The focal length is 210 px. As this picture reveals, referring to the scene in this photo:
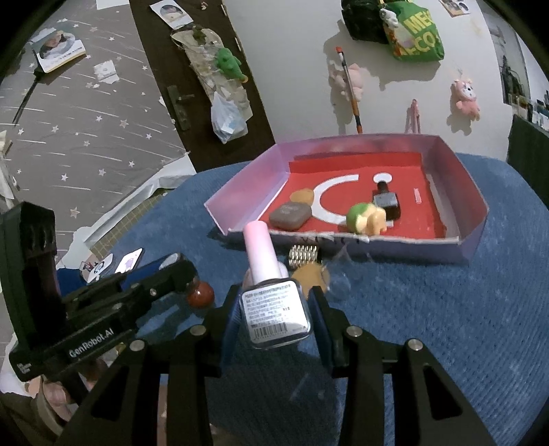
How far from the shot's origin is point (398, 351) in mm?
64

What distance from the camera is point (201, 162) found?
99.1 centimetres

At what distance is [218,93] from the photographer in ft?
3.134

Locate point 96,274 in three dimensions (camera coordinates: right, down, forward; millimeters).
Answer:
(-419, 86, 354)

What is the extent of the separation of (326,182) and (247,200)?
139 mm

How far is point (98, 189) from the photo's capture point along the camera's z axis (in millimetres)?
547

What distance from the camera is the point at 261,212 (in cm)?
33.7

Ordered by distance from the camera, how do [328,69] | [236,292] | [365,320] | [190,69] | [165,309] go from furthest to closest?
[328,69], [190,69], [165,309], [365,320], [236,292]

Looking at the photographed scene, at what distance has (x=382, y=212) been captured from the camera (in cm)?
20.4

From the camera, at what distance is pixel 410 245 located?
0.520 feet

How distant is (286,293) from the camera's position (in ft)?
0.340

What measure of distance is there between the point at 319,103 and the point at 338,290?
1.403 metres

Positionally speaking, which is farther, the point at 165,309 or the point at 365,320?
the point at 165,309

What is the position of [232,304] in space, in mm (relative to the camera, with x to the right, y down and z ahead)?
(-20, 31, 94)

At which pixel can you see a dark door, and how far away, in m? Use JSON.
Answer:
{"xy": [192, 79], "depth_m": 0.826}

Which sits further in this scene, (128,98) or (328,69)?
(328,69)

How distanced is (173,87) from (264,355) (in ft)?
3.736

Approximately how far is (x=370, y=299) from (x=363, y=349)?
0.390ft
